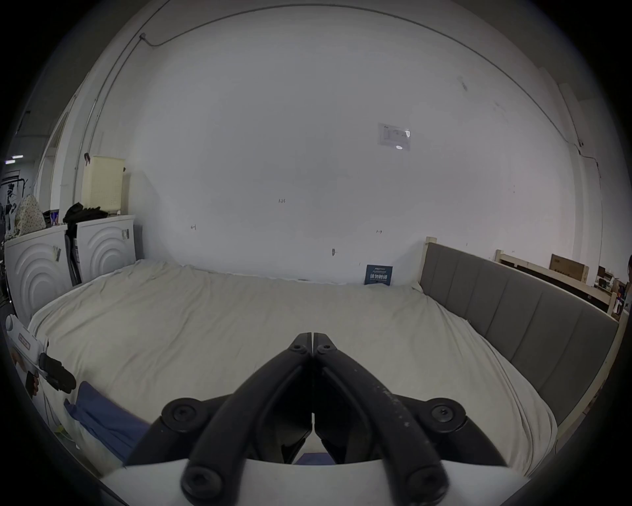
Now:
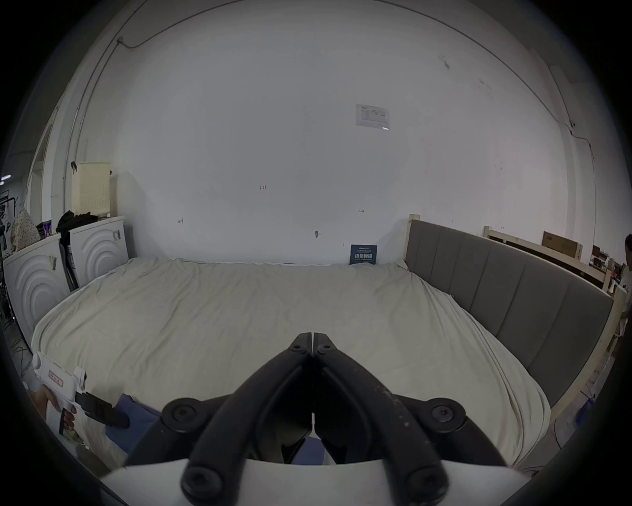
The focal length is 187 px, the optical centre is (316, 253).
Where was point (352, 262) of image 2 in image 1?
[366, 282]
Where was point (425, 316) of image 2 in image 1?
[443, 341]
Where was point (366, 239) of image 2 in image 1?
[382, 260]
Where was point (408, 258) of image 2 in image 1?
[422, 281]
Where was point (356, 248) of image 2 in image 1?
[372, 268]
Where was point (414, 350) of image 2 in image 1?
[434, 374]
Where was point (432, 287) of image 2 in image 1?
[448, 311]
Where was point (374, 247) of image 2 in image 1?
[390, 268]
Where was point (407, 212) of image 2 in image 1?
[423, 235]
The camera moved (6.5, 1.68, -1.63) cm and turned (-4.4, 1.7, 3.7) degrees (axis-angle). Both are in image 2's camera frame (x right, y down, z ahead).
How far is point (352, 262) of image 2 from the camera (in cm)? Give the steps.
Match in image 1: (366, 282)
Lens distortion: small
Without the rotation = (366, 282) rotated by (4.4, -1.7, -3.7) degrees = (361, 264)
Parallax in x = 361 − 352 = 9 px, too small to triangulate
Depth ≈ 122.7 cm
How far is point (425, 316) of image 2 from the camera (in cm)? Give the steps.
Match in image 1: (443, 341)
Lens distortion: too large to triangulate
Depth ≈ 56.3 cm
